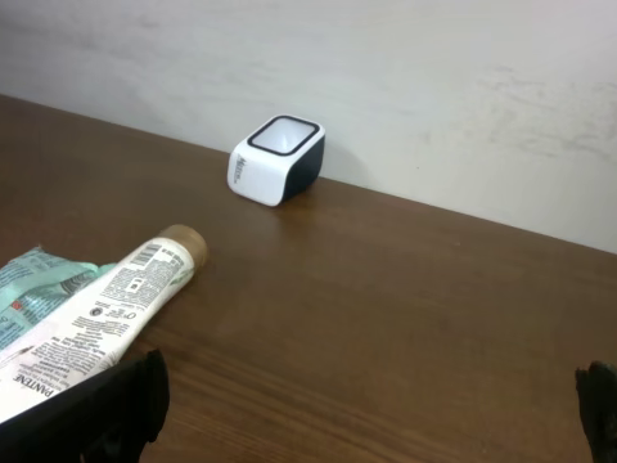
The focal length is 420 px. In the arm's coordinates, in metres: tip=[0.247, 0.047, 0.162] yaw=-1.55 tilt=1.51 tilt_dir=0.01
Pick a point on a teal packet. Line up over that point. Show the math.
Teal packet: pixel (5, 301)
Spot straight below the gripper: below the image
Offset right in the image ≈ -0.220 m
Offset up in the image ≈ 0.149 m
Image right, in the arm's axes = (cos(yaw), sin(yaw)) = (cos(-1.55), sin(-1.55)) = (0.021, -1.000)
Image up, in the arm's axes = (-sin(yaw), cos(yaw)) = (1.000, 0.021)
Move = offset right × image right + offset up × image up = -0.220 × (0.021, -1.000) + 0.149 × (1.000, 0.021) = (0.144, 0.223) m
Target = tip + move = (0.247, 0.047) + (0.144, 0.223) = (0.391, 0.270) m
Distance to move = √(0.144² + 0.223²) = 0.265 m
Lined up before the move (within 0.02 m)? 0.265 ≥ 0.02, so no
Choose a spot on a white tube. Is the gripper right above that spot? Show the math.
White tube: pixel (77, 342)
Spot straight below the gripper: below the image
Offset right in the image ≈ -0.166 m
Offset up in the image ≈ 0.132 m
Image right, in the arm's axes = (cos(yaw), sin(yaw)) = (cos(-1.55), sin(-1.55)) = (0.021, -1.000)
Image up, in the arm's axes = (-sin(yaw), cos(yaw)) = (1.000, 0.021)
Move = offset right × image right + offset up × image up = -0.166 × (0.021, -1.000) + 0.132 × (1.000, 0.021) = (0.129, 0.169) m
Target = tip + move = (0.247, 0.047) + (0.129, 0.169) = (0.376, 0.216) m
Distance to move = √(0.129² + 0.169²) = 0.213 m
Lined up (within 0.02 m)? 0.213 ≥ 0.02, so no
